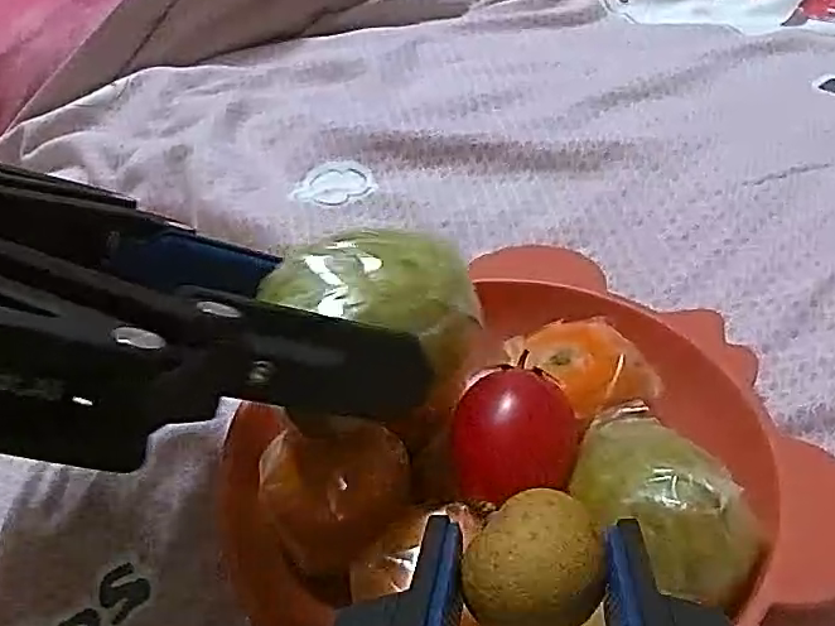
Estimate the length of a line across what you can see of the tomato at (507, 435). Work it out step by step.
Actual size ≈ 2.9 cm
Edge pixels: (449, 439), (581, 431)
Size in pixels = √((581 − 449)² + (439 − 431)²) = 132 px
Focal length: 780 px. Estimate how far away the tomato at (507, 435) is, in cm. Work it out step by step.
Depth = focal length × actual size / size in pixels = 780 × 2.9 / 132 = 17.1 cm
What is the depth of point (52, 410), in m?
0.086
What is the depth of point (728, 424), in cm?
18.5
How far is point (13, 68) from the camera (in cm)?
37.6
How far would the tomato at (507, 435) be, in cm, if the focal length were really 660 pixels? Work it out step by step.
Depth = focal length × actual size / size in pixels = 660 × 2.9 / 132 = 14.5 cm
